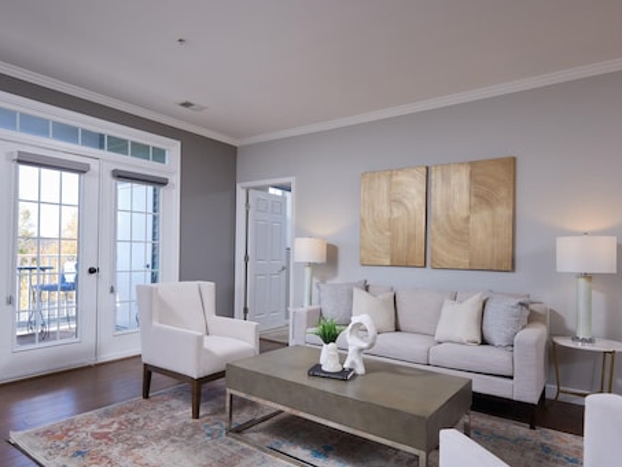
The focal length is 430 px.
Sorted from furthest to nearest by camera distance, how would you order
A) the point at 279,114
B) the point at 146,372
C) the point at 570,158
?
1. the point at 279,114
2. the point at 570,158
3. the point at 146,372

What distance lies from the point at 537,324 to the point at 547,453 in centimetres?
111

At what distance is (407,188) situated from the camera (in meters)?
4.57

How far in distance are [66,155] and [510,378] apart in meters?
4.26

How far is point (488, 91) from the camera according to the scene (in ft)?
13.8

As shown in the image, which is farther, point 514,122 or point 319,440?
point 514,122

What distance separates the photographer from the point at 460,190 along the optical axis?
4.27m

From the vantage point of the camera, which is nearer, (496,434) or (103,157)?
(496,434)

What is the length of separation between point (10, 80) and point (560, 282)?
5026mm

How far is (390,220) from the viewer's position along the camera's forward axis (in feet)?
15.3

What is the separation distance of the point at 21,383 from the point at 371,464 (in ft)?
10.1

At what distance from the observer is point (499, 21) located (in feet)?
9.94

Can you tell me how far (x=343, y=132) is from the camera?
510cm

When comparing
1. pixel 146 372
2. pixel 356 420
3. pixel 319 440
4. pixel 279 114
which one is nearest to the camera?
pixel 356 420

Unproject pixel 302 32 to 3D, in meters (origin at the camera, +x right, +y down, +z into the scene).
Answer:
(-0.07, -1.41, 3.12)

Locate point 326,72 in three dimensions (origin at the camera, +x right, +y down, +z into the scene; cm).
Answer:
(11, -138, 379)

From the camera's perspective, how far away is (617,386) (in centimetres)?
356

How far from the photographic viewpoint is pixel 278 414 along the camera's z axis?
3.02 meters

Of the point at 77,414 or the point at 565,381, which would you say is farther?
the point at 565,381

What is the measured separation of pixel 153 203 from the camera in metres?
4.89

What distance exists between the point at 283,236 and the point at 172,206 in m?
2.05

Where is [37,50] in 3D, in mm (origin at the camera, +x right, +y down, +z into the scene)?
(-2161, -1445, 3284)

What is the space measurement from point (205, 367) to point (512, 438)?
2089mm
